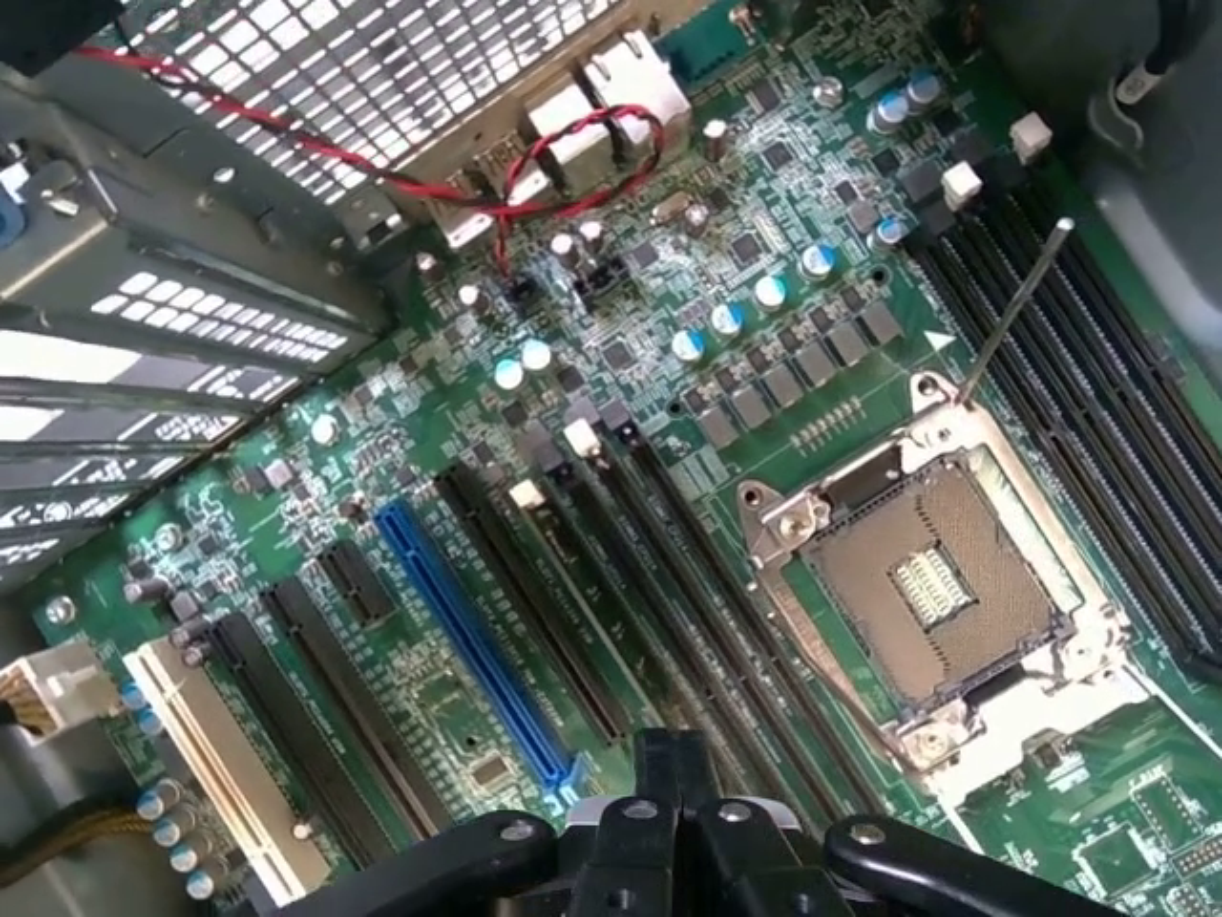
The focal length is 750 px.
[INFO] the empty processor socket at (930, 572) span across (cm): 4.8
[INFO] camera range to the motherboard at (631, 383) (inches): 8.4
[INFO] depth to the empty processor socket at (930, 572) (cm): 20.8
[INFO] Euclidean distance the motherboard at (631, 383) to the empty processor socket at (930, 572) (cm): 9.9
